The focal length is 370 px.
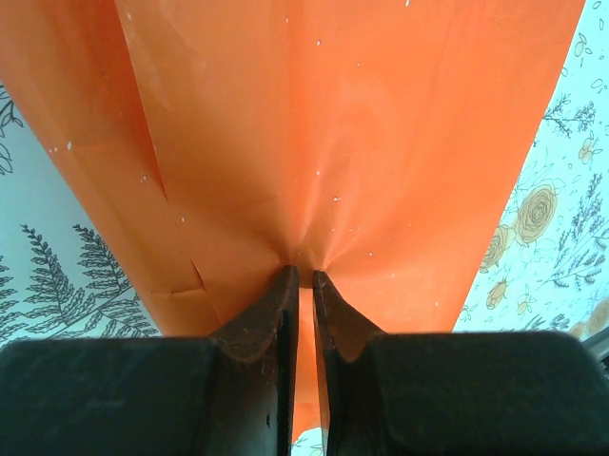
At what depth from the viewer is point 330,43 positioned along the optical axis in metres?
0.128

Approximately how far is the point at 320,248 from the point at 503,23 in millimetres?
122

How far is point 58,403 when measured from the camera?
31 mm

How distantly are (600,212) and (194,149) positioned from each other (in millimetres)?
293

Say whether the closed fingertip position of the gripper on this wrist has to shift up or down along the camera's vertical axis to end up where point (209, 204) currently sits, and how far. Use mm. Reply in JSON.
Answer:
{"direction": "up", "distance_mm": 27}

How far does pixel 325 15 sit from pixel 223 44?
3.8 centimetres

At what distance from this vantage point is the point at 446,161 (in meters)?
0.164

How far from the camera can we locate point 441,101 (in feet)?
0.503

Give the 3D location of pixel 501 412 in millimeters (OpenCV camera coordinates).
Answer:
(16, 15, 30)

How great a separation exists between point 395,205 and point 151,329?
108mm

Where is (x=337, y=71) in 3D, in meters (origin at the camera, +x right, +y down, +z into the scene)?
(0.013, -0.056, 0.133)

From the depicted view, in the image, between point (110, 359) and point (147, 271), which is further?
point (147, 271)

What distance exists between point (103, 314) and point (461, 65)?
16.7cm

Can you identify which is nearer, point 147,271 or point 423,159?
point 147,271

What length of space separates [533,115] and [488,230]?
60mm

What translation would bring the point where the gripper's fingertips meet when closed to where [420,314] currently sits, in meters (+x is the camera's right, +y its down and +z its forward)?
(0.060, 0.025, 0.040)

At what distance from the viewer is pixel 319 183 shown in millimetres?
141

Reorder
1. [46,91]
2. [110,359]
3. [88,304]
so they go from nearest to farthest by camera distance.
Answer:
[110,359] < [46,91] < [88,304]

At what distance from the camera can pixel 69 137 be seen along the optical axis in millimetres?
104

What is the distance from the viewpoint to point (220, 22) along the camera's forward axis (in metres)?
0.108

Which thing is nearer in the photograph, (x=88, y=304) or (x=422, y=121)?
(x=88, y=304)

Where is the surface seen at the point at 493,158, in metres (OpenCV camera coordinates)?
(0.092, -0.034, 0.176)

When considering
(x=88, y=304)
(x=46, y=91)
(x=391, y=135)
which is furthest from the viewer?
(x=391, y=135)

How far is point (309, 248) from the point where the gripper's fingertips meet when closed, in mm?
11

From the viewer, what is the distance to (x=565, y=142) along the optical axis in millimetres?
219

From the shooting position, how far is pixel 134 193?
0.379ft

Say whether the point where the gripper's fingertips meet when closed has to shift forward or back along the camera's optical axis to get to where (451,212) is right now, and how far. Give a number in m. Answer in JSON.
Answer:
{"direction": "forward", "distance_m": 0.024}
